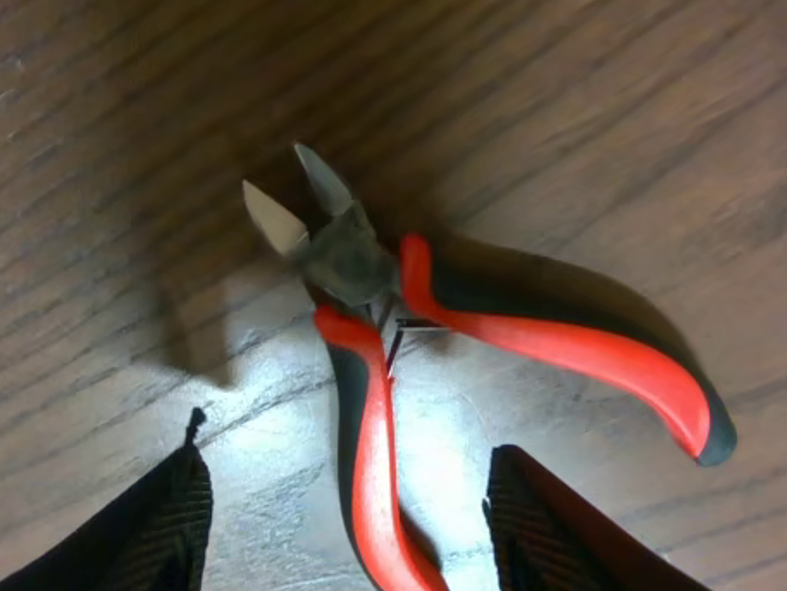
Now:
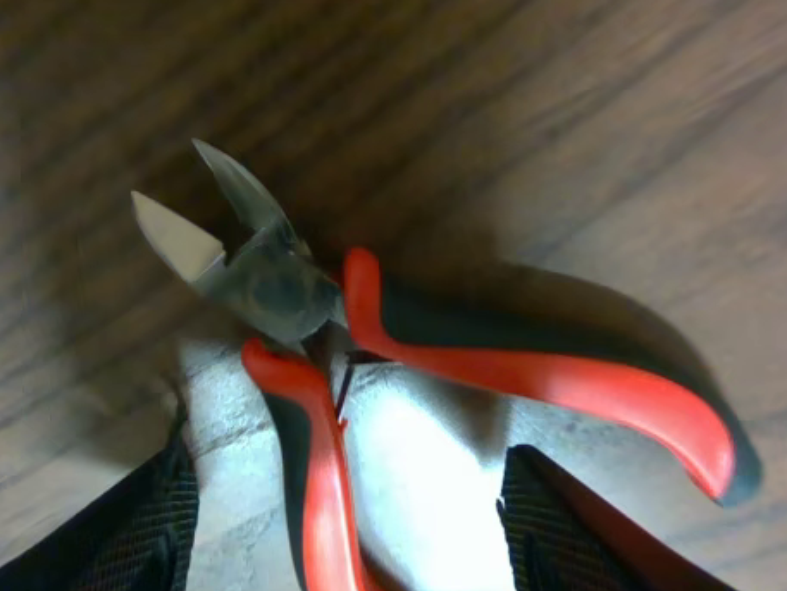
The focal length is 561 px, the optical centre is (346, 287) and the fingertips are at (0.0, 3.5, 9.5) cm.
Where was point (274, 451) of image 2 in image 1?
[330, 405]
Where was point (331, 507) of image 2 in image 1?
[377, 454]
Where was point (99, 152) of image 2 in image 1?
[214, 149]
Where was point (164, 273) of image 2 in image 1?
[259, 246]
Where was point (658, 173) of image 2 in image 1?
[649, 184]
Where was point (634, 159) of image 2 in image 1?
[629, 172]
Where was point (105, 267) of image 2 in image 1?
[208, 243]
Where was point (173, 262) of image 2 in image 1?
[269, 237]
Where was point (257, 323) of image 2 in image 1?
[331, 288]
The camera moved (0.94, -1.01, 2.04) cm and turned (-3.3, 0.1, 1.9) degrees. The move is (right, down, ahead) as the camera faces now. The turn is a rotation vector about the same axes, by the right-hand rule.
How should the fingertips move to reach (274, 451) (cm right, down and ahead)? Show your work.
Same point in image 1: (330, 405)
Lens distortion: small
With the camera's turn undone = (330, 405) rotated by (3.3, -0.1, -1.9) degrees = (333, 372)
Shift in y = 372 - 451 = -79 px
Pixels from centre = 372 - 287 = 85 px
Depth = (focal length * move down - pixels from centre * move ahead) / shift = (561 * (-1.01) - 85 * 2.04) / (-79) = (-566.61 - 173.4) / (-79) = -740.01 / (-79) = 9.4 cm
Right of the camera = (x - centre x) * depth / focal length = (274 - 346) * 9.4 / 561 = -1.2 cm
Down from the camera = (y - centre y) * depth / focal length = (451 - 287) * 9.4 / 561 = 2.7 cm
Offset = (right, down, depth) - fingertips = (-1.2, 2.7, 9.4) - (0.0, 3.5, 9.5) = (-1.2, -0.8, -0.1) cm
If I closed now, would that point be between the fingertips? yes
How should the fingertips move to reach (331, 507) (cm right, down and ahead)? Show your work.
Same point in image 1: (377, 454)
Lens distortion: small
With the camera's turn undone = (377, 454) rotated by (3.3, -0.1, -1.9) degrees = (380, 418)
Shift in y = 418 - 507 = -89 px
Pixels from centre = 418 - 287 = 131 px
Depth = (focal length * move down - pixels from centre * move ahead) / shift = (561 * (-1.01) - 131 * 2.04) / (-89) = (-566.61 - 267.24) / (-89) = -833.85 / (-89) = 9.4 cm
Right of the camera = (x - centre x) * depth / focal length = (331 - 346) * 9.4 / 561 = -0.3 cm
Down from the camera = (y - centre y) * depth / focal length = (507 - 287) * 9.4 / 561 = 3.7 cm
Offset = (right, down, depth) - fingertips = (-0.3, 3.7, 9.4) - (0.0, 3.5, 9.5) = (-0.3, 0.2, -0.1) cm
If I closed now, would that point be between the fingertips? yes
